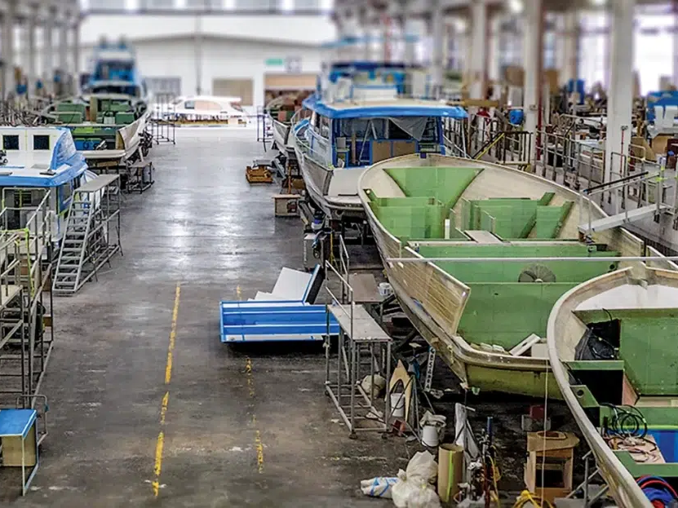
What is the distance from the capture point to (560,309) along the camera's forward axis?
12.0 m

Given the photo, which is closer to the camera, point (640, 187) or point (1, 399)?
point (1, 399)

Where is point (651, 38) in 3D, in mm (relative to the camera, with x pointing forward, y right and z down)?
(64075, 16992, -11714)

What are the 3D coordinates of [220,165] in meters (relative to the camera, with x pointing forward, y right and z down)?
(35.82, -3.57, -2.69)

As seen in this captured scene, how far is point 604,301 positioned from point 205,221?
16722 millimetres

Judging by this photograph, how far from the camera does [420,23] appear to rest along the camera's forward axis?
7292 centimetres

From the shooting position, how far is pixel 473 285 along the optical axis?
13.5 m

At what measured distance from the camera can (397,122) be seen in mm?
23498

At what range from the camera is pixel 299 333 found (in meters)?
17.3

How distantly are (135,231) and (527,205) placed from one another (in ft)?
36.6

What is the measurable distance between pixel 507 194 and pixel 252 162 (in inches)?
651

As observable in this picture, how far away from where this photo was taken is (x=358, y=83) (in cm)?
4315

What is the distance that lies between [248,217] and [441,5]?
86.5 feet

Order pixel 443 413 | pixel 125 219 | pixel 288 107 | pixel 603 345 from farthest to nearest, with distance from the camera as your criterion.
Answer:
pixel 288 107, pixel 125 219, pixel 443 413, pixel 603 345

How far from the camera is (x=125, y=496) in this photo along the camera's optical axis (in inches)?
469

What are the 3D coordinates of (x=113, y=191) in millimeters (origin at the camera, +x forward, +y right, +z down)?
(29012, -5497, -1534)

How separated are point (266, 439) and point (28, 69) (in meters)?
52.5

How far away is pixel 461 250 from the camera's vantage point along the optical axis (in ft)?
51.4

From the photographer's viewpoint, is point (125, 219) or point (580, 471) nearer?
point (580, 471)

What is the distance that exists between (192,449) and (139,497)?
1464 mm

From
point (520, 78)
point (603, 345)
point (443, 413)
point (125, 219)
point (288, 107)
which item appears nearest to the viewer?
point (603, 345)

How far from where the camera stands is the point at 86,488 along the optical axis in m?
12.1
